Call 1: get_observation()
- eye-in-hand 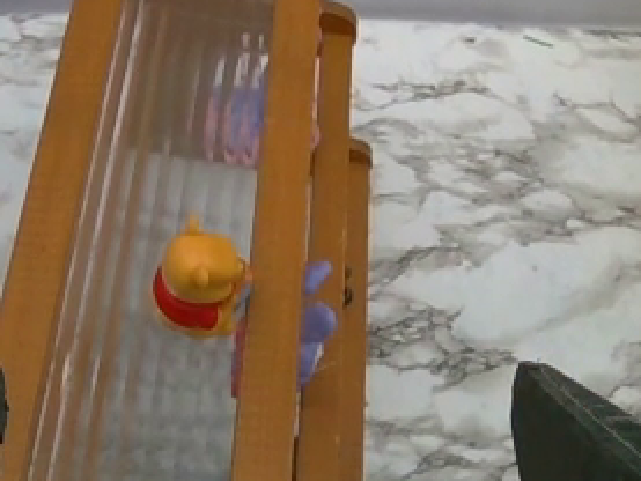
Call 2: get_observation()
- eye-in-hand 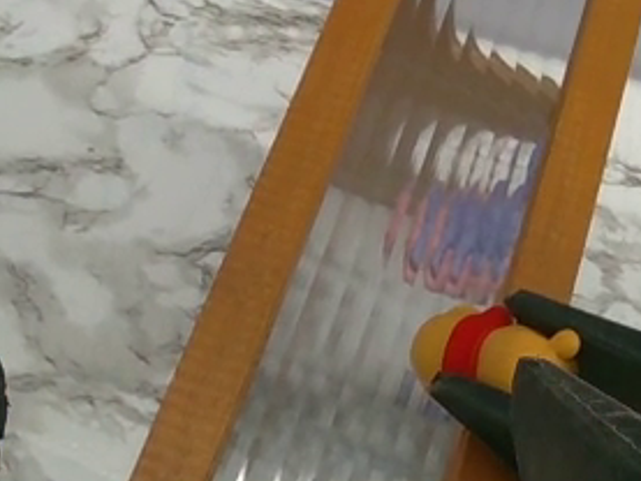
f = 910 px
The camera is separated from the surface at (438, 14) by 321 millimeters.
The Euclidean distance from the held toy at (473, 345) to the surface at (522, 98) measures 112 millimeters.
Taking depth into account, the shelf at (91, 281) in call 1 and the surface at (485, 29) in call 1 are 595 millimeters apart.
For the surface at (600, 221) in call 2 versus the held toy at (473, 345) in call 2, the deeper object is the surface at (600, 221) in call 2.
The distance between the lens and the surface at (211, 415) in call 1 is 310 millimeters.
